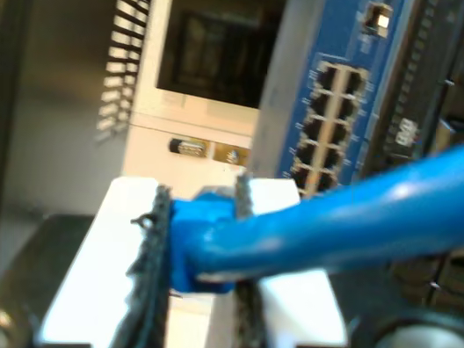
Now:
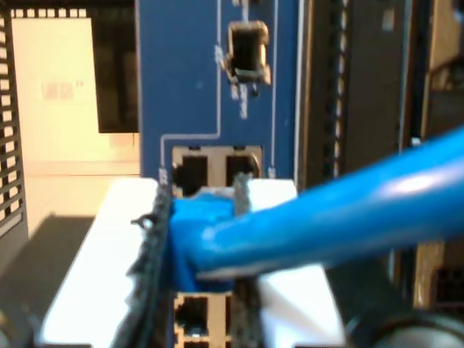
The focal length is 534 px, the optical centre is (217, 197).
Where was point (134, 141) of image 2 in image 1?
[183, 103]
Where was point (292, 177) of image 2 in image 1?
[379, 90]
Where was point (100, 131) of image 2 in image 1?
[157, 86]
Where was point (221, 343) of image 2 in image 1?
[317, 174]
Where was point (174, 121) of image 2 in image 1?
[325, 46]
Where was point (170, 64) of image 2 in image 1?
[332, 15]
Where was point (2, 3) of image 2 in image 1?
out of view
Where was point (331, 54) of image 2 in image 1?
[418, 27]
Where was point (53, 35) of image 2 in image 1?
out of view
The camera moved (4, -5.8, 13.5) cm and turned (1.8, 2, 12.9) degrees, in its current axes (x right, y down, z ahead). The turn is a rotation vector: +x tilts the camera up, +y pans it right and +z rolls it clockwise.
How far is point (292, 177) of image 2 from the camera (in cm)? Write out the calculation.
In image 1: (379, 90)
Lens distortion: small
With the camera's turn undone = (379, 90) rotated by (-1.8, -2, -12.9) degrees = (332, 77)
Shift in y = 77 - 177 = -100 px
Pixels from centre = 77 - 197 = -120 px
Depth = (focal length × move down - pixels from centre × move ahead) / shift = (534 × (-5.8) - (-120) × 13.5) / (-100) = (-3097.2 - (-1620)) / (-100) = -1477.2 / (-100) = 14.8 cm
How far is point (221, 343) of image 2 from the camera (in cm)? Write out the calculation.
In image 1: (317, 174)
Lens distortion: small
With the camera's turn undone = (317, 174) rotated by (-1.8, -2, -12.9) degrees = (292, 171)
Shift in y = 171 - 343 = -172 px
Pixels from centre = 171 - 197 = -26 px
Depth = (focal length × move down - pixels from centre × move ahead) / shift = (534 × (-5.8) - (-26) × 13.5) / (-172) = (-3097.2 - (-351)) / (-172) = -2746.2 / (-172) = 16.0 cm
